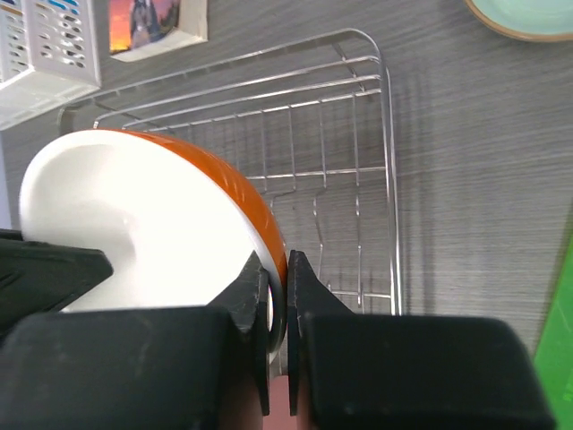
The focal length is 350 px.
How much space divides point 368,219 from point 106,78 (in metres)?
0.421

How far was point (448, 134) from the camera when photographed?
0.916 feet

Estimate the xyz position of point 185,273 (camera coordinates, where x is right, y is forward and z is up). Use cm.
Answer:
(-4.9, 16.7, -2.8)

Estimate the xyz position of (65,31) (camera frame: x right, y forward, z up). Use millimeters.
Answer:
(-296, 463, 244)

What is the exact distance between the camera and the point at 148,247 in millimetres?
169

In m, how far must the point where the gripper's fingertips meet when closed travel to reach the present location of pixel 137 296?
0.079

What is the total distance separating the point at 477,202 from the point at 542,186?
0.140 feet

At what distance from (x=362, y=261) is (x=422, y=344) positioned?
29.9 centimetres

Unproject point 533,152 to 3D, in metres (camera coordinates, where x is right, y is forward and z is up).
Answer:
(0.178, 0.252, 0.045)

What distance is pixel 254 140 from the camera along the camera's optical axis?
373 mm

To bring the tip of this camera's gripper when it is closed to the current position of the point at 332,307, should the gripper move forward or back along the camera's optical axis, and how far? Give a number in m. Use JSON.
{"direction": "back", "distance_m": 0.066}

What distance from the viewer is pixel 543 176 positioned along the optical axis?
0.819 feet

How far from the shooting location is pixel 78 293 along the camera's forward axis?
159 mm

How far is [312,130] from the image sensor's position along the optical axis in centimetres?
33.9

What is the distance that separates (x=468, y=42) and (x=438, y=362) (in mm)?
304

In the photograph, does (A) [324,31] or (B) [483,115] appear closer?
(B) [483,115]

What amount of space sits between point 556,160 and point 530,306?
108mm

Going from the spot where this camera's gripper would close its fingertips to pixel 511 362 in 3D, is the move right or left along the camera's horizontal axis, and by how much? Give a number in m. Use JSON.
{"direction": "right", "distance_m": 0.023}

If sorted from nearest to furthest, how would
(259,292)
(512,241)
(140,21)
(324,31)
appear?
(259,292)
(512,241)
(324,31)
(140,21)

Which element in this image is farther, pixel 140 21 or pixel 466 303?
pixel 140 21

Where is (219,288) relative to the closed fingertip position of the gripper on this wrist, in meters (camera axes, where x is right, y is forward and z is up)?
(-0.028, 0.010, -0.015)

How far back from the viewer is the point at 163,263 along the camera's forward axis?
0.169 metres

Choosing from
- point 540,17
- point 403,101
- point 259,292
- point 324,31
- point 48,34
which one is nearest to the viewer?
point 259,292

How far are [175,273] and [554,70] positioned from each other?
0.282 m

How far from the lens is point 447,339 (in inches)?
1.27

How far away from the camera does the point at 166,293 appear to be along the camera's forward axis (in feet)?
0.566

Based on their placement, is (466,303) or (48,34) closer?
(466,303)
